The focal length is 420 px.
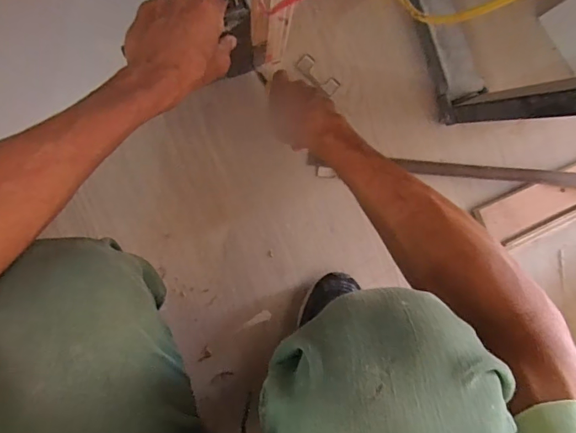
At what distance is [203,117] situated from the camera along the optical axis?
0.58 meters

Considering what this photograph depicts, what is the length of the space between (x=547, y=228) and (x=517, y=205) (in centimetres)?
6.2

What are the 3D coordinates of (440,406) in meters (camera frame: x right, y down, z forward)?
(0.059, 0.074, 0.161)

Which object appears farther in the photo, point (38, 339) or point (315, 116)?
point (315, 116)

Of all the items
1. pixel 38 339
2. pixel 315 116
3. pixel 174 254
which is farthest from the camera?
pixel 174 254

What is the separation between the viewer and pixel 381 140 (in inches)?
23.42

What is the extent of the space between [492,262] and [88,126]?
0.30m

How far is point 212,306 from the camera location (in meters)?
0.59

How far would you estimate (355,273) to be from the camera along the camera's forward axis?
0.60m

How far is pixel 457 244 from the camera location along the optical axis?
302 millimetres

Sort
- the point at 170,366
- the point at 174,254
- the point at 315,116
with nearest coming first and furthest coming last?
the point at 170,366 → the point at 315,116 → the point at 174,254

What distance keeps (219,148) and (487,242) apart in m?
0.39

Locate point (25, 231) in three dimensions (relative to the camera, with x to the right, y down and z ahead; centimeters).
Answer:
(-15.3, 0.8, 24.1)

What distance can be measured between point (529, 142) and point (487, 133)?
0.243 ft

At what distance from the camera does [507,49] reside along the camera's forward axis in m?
0.61

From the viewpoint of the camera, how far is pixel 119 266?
0.25 m

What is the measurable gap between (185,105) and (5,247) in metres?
0.38

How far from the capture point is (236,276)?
1.935ft

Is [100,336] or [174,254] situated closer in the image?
[100,336]

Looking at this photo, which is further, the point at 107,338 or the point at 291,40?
the point at 291,40

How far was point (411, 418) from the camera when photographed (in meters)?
0.16

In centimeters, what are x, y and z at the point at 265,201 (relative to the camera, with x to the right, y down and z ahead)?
(-3.2, -2.1, 58.7)

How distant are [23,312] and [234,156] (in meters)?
0.39
